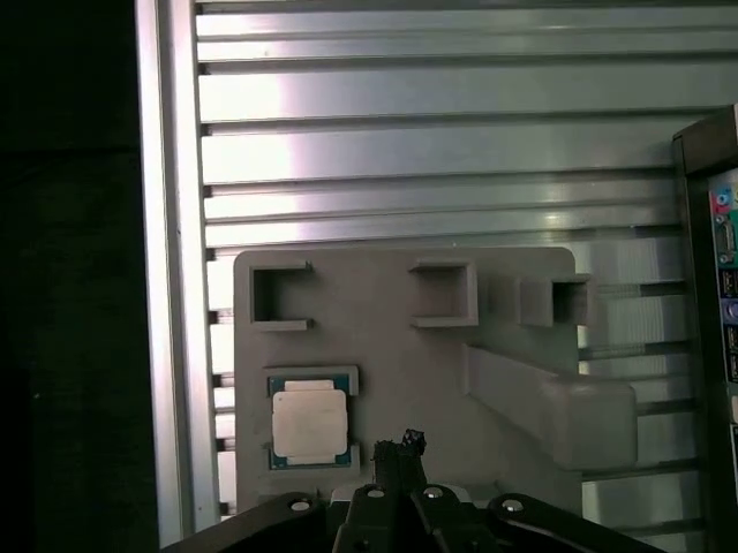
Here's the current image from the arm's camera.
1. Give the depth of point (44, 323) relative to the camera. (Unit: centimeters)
108.6 centimeters
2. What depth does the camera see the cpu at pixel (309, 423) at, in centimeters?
26.7 centimeters
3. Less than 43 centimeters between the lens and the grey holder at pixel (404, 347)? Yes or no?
Yes
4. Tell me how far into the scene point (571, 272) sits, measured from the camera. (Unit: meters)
0.297 meters
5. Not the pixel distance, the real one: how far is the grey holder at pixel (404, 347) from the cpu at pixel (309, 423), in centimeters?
7.3 centimeters
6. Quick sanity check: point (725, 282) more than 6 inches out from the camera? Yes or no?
Yes
